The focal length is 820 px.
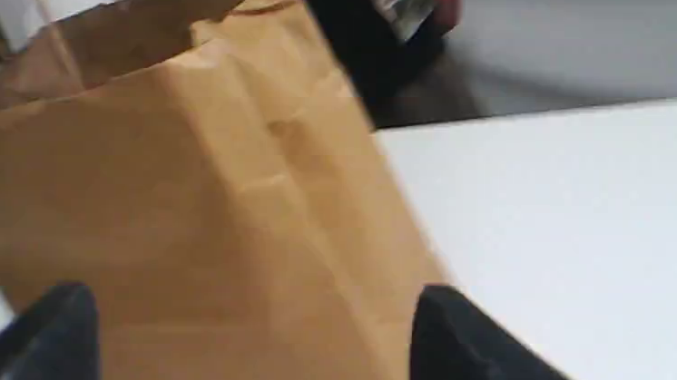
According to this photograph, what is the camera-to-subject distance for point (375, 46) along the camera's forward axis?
93.8 centimetres

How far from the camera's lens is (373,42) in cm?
93.5

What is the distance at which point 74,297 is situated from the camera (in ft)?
0.359

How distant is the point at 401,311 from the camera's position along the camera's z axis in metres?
0.352

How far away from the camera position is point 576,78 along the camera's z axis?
30.78 inches

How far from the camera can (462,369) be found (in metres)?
0.099

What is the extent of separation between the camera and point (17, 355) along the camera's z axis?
0.090 metres

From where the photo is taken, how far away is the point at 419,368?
116 millimetres
